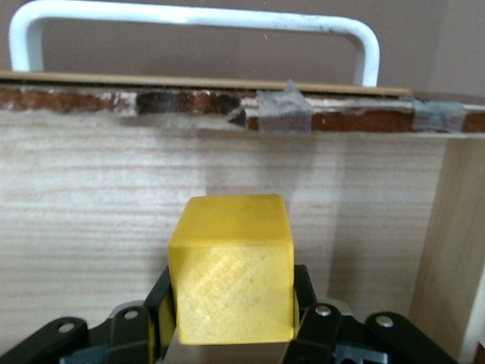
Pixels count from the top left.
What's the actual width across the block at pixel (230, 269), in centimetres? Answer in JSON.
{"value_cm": 5.0}
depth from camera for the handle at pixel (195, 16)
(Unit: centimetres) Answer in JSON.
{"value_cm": 14.6}
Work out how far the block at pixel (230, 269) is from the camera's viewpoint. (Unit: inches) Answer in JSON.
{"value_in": 5.2}
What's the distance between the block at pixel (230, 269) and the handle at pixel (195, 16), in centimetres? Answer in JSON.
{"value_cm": 10.8}
